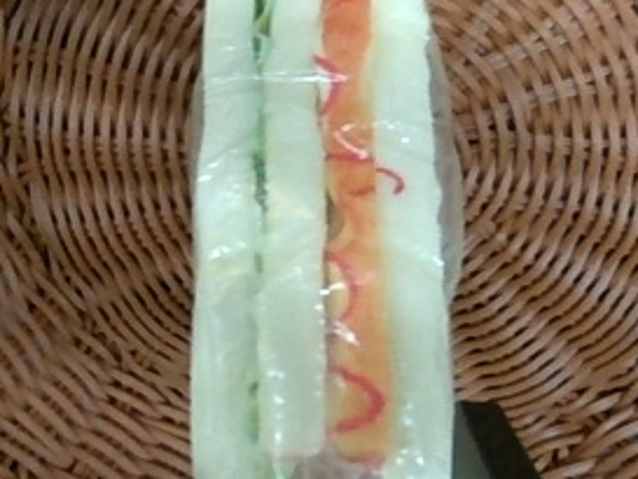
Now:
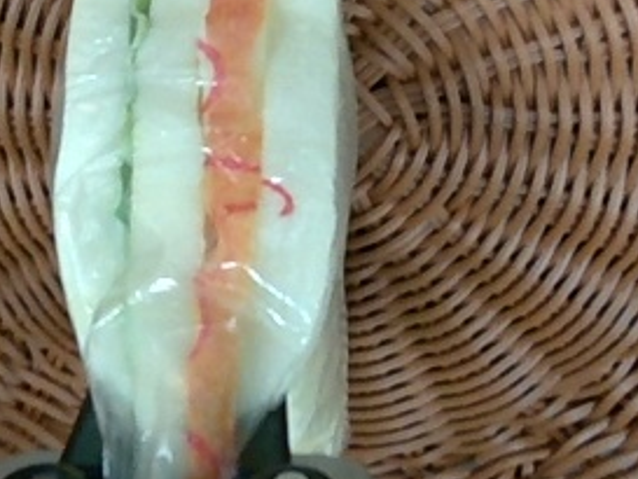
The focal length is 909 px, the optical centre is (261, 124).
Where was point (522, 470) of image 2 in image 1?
[558, 454]
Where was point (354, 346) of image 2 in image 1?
hidden
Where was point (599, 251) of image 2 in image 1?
[625, 258]
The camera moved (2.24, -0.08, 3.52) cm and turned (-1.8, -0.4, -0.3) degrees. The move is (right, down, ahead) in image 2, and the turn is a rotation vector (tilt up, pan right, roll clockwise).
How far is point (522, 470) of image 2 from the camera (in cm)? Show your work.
Same point in image 1: (558, 454)
Lens distortion: small
With the camera's turn undone = (558, 454) rotated by (1.8, 0.4, 0.3) degrees = (560, 424)
Parallax in y = 424 - 470 = -46 px
Pixels from centre = 424 - 124 = 300 px
Depth = (focal length * move down - pixels from centre * move ahead) / parallax = (909 * (-0.08) - 300 * 3.52) / (-46) = (-72.72 - 1056) / (-46) = -1128.72 / (-46) = 24.5 cm
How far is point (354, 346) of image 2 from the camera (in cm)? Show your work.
Same point in image 1: hidden, so can't triangulate
Depth by eye ~ 24.3 cm
